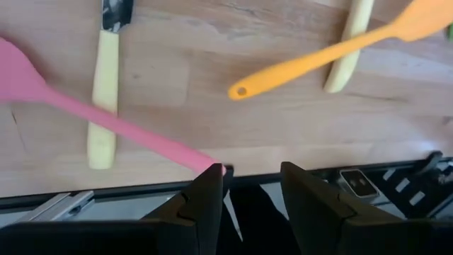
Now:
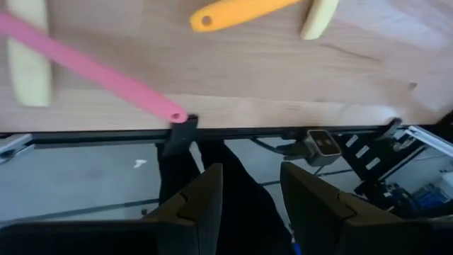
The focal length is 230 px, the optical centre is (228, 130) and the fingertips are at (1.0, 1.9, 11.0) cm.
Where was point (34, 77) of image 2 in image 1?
[103, 146]
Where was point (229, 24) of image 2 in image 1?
[261, 91]
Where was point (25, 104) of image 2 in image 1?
[94, 168]
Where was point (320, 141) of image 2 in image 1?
[353, 181]
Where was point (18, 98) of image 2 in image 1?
[90, 164]
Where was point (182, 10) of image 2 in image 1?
[221, 80]
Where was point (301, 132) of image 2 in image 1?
[333, 173]
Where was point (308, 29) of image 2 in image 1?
[331, 84]
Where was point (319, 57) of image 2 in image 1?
[344, 104]
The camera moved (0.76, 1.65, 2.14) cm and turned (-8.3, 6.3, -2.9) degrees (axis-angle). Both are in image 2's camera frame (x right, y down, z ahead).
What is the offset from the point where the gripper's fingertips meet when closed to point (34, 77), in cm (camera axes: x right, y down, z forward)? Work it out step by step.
In image 1: (103, 146)
Lens distortion: small
Corrected for the turn = (103, 146) rotated by (8.3, -6.3, 2.9) degrees = (68, 105)
Parallax in x = 68 - 34 = 34 px
Pixels from centre = 68 - 228 = -160 px
Depth = (focal length · move right - pixels from centre · move ahead) / parallax = (230 · 0.76 - (-160) · 2.14) / 34 = (174.8 - (-342.4)) / 34 = 517.2 / 34 = 15.2 cm
Right of the camera ≈ -13.0 cm
Down from the camera ≈ -3.5 cm
Offset = (right, down, depth) - fingertips = (-13.0, -3.5, 15.2) - (1.0, 1.9, 11.0) = (-14.0, -5.4, 4.2) cm
Between the fingers? no
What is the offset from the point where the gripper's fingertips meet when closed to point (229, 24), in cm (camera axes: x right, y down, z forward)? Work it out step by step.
In image 1: (261, 91)
Lens distortion: small
Corrected for the turn = (261, 91) rotated by (8.3, -6.3, 2.9) degrees = (239, 57)
Parallax in y = 57 - 24 = 33 px
Pixels from centre = 57 - 130 = -73 px
Depth = (focal length · move down - pixels from centre · move ahead) / parallax = (230 · 1.65 - (-73) · 2.14) / 33 = (379.5 - (-156.22)) / 33 = 535.72 / 33 = 16.2 cm
Right of the camera = (x - centre x) · depth / focal length = (229 - 228) · 16.2 / 230 = 0.1 cm
Down from the camera = (y - centre y) · depth / focal length = (24 - 130) · 16.2 / 230 = -7.5 cm
Offset = (right, down, depth) - fingertips = (0.1, -7.5, 16.2) - (1.0, 1.9, 11.0) = (-0.9, -9.4, 5.2) cm
Between the fingers? no
